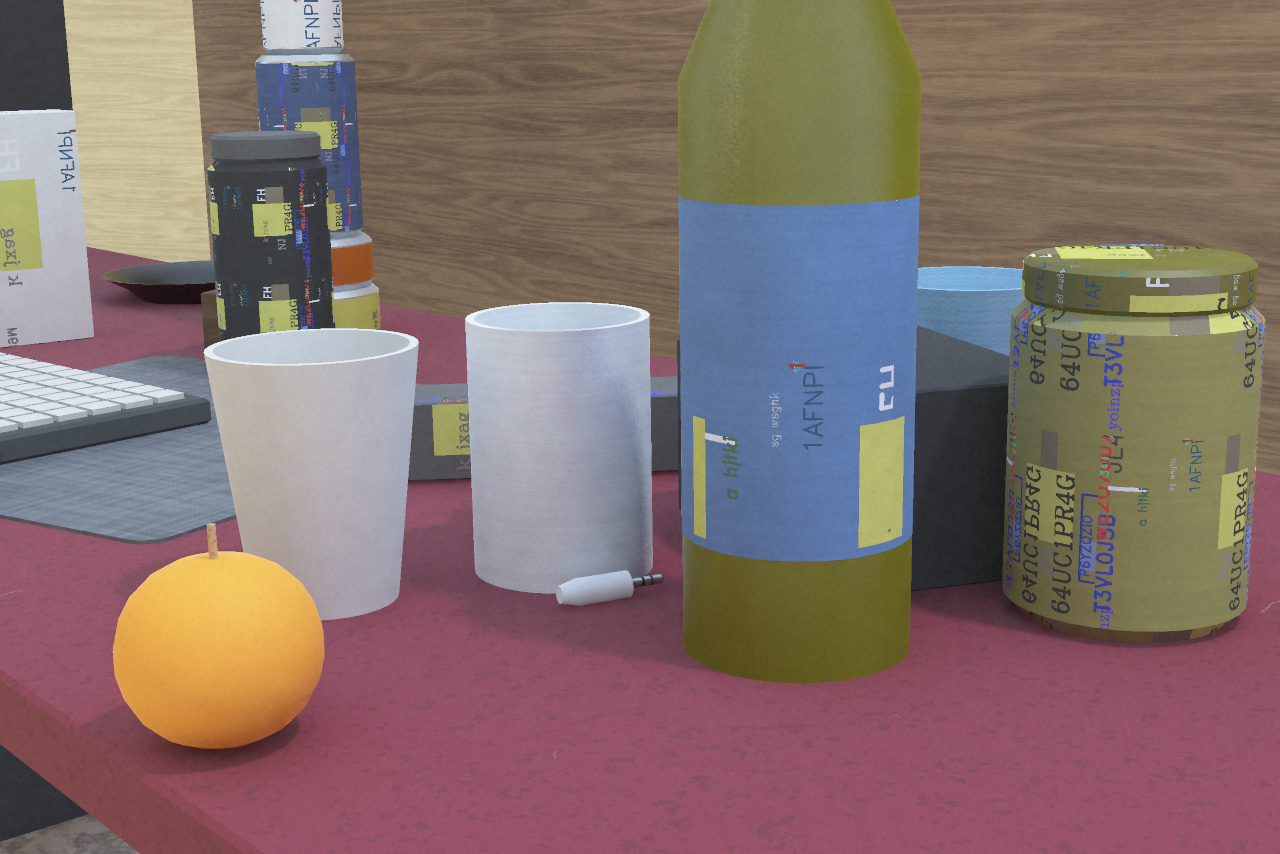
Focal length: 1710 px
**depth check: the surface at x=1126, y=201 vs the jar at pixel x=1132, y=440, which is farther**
surface at x=1126, y=201

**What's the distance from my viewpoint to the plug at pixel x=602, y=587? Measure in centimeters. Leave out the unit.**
61.4

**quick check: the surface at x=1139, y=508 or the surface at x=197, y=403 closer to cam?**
surface at x=1139, y=508

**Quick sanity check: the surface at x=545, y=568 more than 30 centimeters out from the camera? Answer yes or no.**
yes

